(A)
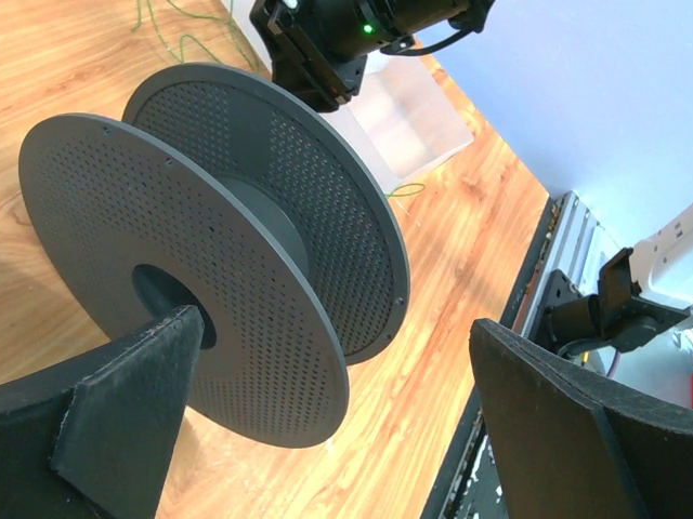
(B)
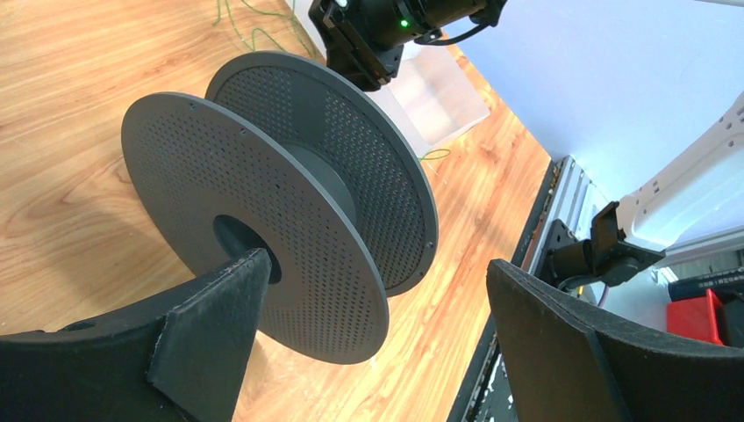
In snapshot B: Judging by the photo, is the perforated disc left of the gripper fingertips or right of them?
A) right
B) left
B
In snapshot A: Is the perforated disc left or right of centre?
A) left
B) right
A
